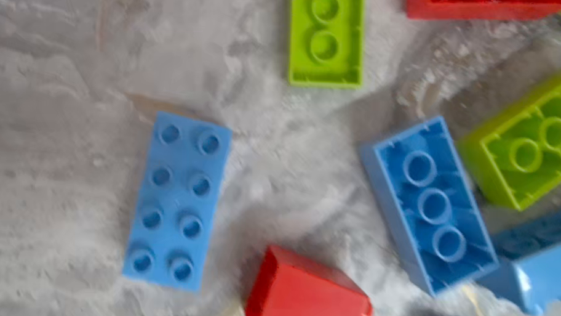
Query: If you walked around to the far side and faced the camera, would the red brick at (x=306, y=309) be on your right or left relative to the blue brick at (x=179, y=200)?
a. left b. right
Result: a. left
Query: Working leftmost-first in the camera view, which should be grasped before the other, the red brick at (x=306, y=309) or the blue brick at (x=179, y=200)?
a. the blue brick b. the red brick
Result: a. the blue brick
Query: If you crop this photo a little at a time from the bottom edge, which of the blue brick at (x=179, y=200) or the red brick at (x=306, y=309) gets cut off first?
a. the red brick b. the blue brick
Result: a. the red brick
